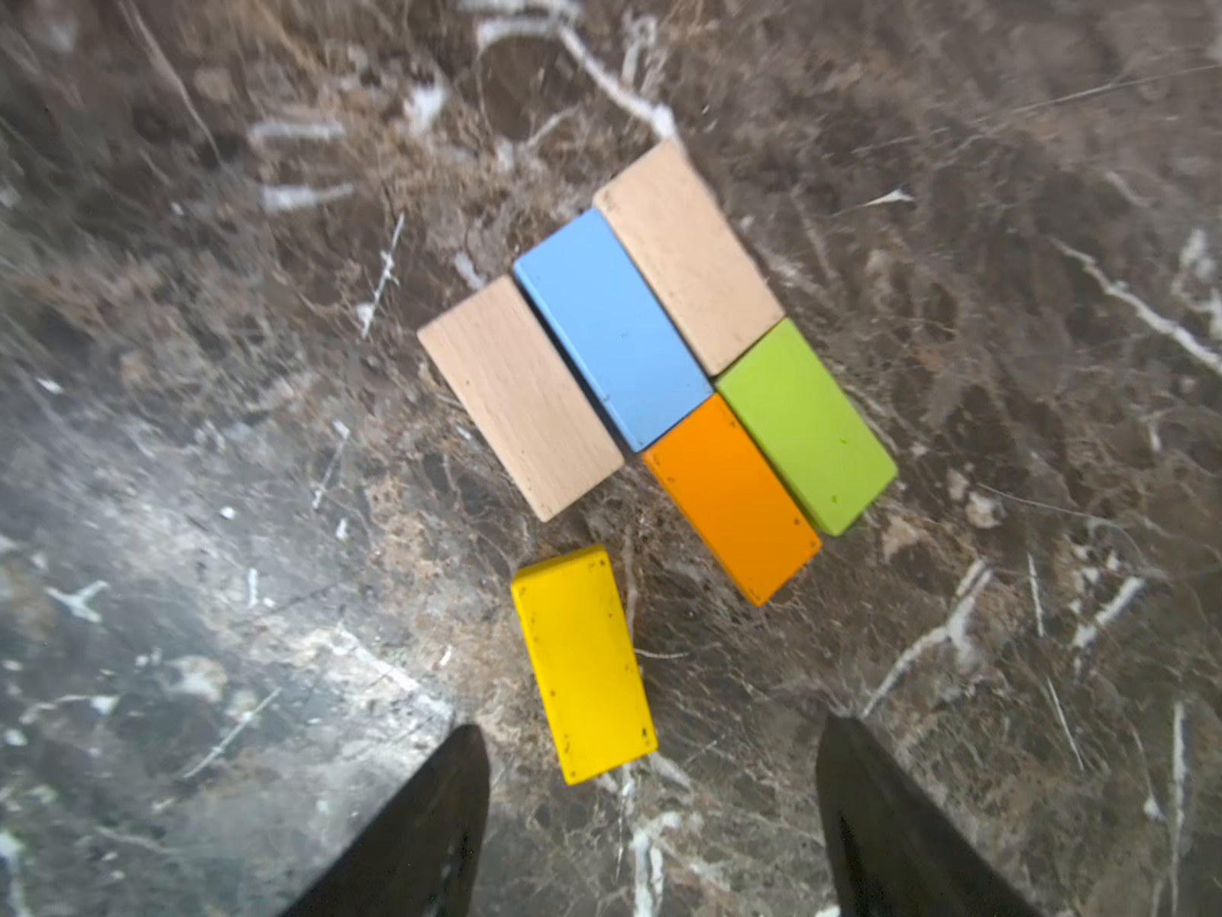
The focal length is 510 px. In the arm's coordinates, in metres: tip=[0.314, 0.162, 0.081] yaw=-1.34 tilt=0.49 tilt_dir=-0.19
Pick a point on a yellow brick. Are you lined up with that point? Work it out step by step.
Yellow brick: pixel (581, 664)
Where the gripper would land: (618, 635)
Gap right in the picture ≈ -0.011 m
Gap up in the picture ≈ -0.008 m
Picture right, in the arm's axes = (cos(yaw), sin(yaw)) = (cos(-1.34), sin(-1.34)) = (0.229, -0.973)
Picture up, in the arm's axes = (-sin(yaw), cos(yaw)) = (0.973, 0.229)
Move = gap right * picture right + gap up * picture up = -0.011 * (0.229, -0.973) + (-0.008) * (0.973, 0.229) = (-0.010, 0.009) m
Target = tip + move = (0.314, 0.162) + (-0.010, 0.009) = (0.304, 0.171) m
Distance to move = sqrt((-0.010)^2 + 0.009^2) = 0.013 m
Lined up (within 0.02 m)? 0.013 < 0.02, so yes
